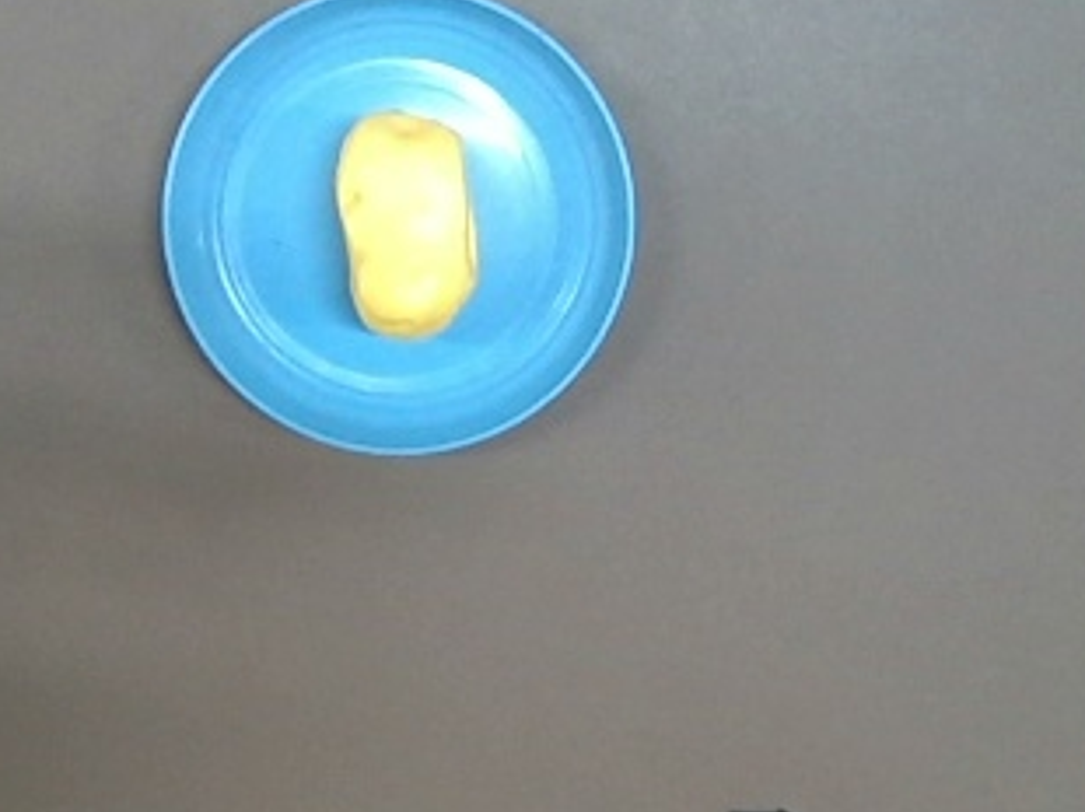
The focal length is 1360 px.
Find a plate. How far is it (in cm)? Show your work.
Location: (250, 222)
Edges: (166, 218), (635, 218)
Span in the image = 635 − 166 = 469 px
Real span ≈ 19.5 cm
Depth = focal length × real span ÷ span in the image = 1360 × 19.5 ÷ 469 = 56.5 cm
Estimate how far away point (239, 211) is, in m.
0.57
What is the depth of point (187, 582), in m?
0.61
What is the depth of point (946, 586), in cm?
60.0
